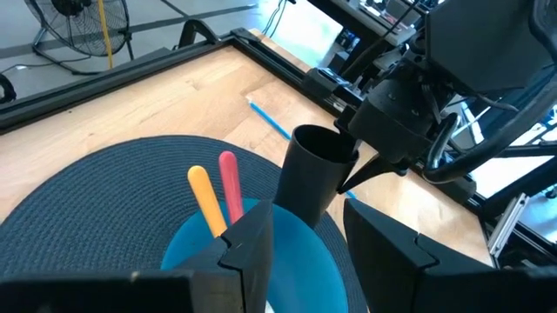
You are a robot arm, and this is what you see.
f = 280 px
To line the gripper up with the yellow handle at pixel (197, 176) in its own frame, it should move 8.4 cm to the left and 4.4 cm down.
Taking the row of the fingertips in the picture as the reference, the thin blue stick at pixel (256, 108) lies above it.
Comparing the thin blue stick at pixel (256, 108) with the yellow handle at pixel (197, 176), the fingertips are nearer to the yellow handle.
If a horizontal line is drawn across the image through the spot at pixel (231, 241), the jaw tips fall above it.
